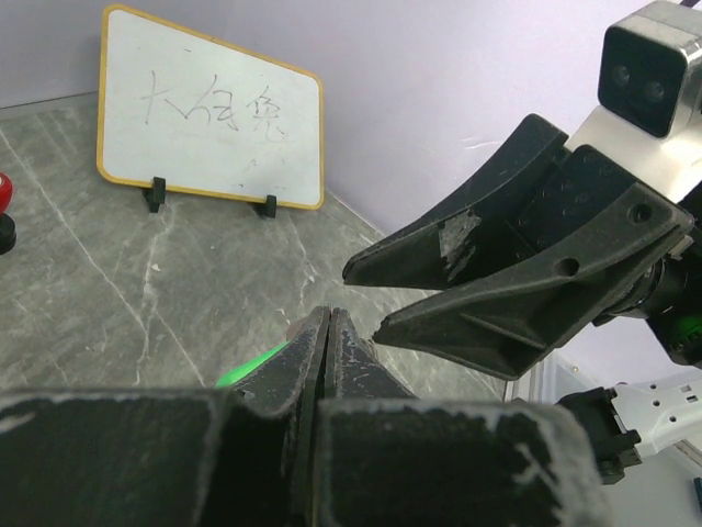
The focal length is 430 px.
How far off is the spot at pixel [487, 326] from whoever took this picture? Answer in centimetres. Answer: 18.4 cm
What's the camera's distance to the spot at pixel [682, 406]? Answer in centimetres. Answer: 41.0 cm
Determine the distance from the spot at pixel [682, 406] to the spot at pixel [63, 208]. Answer in centimetres. Answer: 65.8 cm
Tell me the distance between the spot at pixel [487, 326] and the spot at pixel [309, 271]. Answer in centimetres. Answer: 41.3 cm
what is distance of the spot at pixel [309, 271] to the camera
Answer in centimetres. Answer: 58.1 cm
How far apart, point to point, are the spot at pixel [178, 164] and the spot at pixel [655, 464]? Answer in centimetres. Answer: 86.4 cm
